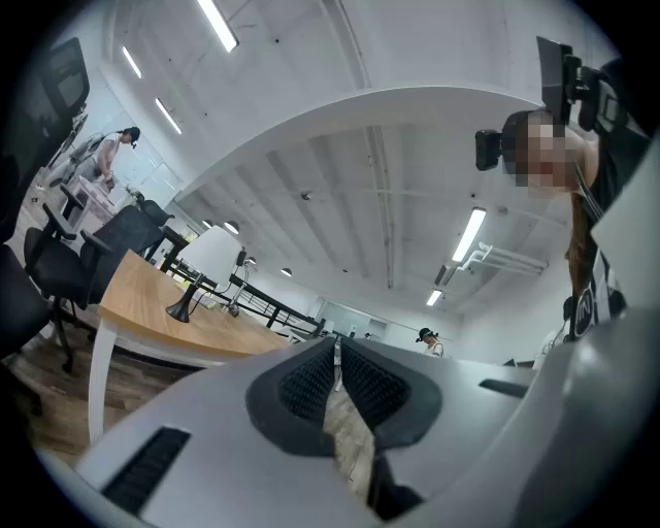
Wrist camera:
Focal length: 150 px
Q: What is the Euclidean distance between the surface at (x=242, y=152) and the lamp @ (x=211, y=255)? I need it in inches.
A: Somewhere around 72.1 in.
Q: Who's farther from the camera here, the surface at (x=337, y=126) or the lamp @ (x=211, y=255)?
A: The surface at (x=337, y=126), it's more distant.
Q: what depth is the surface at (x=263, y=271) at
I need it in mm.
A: Looks like 6736 mm.
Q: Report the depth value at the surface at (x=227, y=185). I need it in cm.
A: Somewhere near 415.7 cm.
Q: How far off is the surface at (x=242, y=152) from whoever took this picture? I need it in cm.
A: 151.2 cm.
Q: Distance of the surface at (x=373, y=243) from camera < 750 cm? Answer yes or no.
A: Yes
